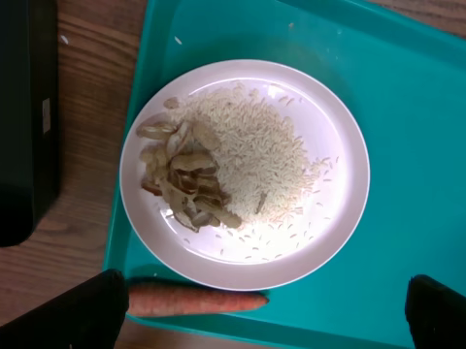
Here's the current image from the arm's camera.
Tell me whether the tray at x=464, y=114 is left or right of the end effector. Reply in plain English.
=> Horizontally, the tray at x=464, y=114 is offset from the gripper to the right.
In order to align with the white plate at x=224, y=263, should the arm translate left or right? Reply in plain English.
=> Compared with the jaws, the white plate at x=224, y=263 is off to the left.
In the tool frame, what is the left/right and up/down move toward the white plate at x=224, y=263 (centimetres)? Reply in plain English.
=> The alignment correction needed for the white plate at x=224, y=263 in the tool frame is 3.7cm to the left and 11.9cm down.
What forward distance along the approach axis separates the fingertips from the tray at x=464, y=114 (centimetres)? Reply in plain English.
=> Looking down the gripper's axis, the fingertips are behind the tray at x=464, y=114 by 17.6cm.
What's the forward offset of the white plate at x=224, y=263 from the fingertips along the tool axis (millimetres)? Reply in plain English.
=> Along the tool axis, the white plate at x=224, y=263 sits beyond the tool tip by 144mm.
